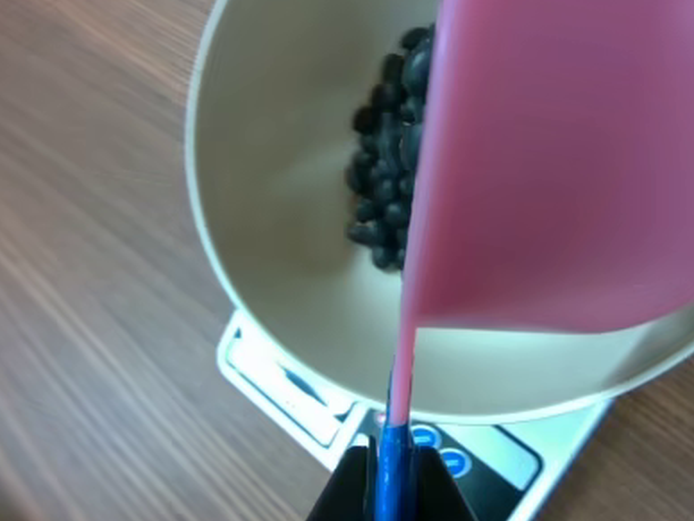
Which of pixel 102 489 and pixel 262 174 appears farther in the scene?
pixel 102 489

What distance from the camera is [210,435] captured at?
293mm

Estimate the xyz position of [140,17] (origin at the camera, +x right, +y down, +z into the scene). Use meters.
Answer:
(-0.120, -0.142, 0.349)

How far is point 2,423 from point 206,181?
27.3 centimetres

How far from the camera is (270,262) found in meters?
0.186

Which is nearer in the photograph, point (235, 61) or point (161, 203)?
point (235, 61)

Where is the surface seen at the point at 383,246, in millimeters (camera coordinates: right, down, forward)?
(13, -5, 205)

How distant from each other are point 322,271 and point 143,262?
0.531ft

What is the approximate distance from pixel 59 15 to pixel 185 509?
31.0cm

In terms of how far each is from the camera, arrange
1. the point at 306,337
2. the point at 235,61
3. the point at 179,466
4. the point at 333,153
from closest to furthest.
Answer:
the point at 306,337, the point at 235,61, the point at 333,153, the point at 179,466

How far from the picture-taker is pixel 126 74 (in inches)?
13.73

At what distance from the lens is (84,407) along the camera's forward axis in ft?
1.094

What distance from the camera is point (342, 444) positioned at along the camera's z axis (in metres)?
0.240

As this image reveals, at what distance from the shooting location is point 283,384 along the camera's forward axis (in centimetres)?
25.6

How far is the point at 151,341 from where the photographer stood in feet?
1.038

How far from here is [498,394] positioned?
14.6 cm

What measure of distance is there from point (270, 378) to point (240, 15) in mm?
149

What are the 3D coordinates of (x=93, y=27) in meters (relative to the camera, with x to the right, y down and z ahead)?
(-0.154, -0.142, 0.366)

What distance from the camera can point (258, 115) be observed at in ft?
0.652

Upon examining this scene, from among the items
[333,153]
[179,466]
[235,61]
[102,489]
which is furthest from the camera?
[102,489]

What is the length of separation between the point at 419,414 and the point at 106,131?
0.939ft

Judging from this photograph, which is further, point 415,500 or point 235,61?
point 235,61

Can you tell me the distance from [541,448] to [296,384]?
10.6cm
